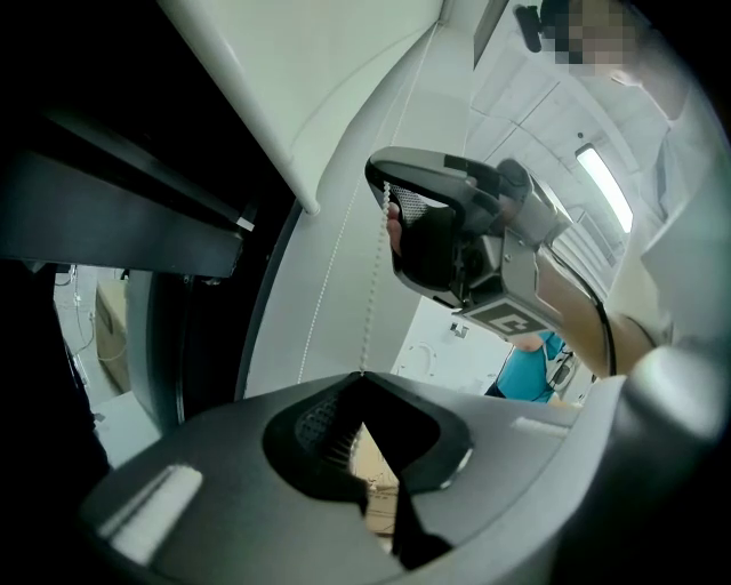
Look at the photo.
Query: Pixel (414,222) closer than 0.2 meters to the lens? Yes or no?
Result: yes
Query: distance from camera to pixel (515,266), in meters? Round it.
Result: 0.09 meters
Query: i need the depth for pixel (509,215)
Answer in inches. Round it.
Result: 4 inches
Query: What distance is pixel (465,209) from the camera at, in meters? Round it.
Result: 0.11 meters
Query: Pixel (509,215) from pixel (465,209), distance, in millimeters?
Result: 34 millimeters
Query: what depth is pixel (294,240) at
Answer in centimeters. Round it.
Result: 26 centimeters
